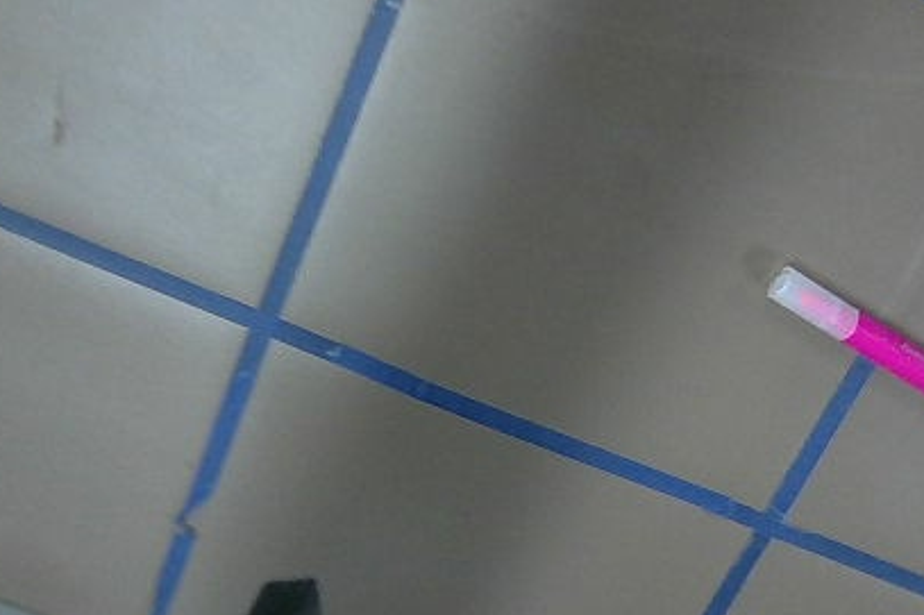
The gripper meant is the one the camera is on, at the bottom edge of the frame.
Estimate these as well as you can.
[INFO] approach-axis distance from the fingertips to the pen: 11 in
[INFO] L/R of the pen w.r.t. gripper: right
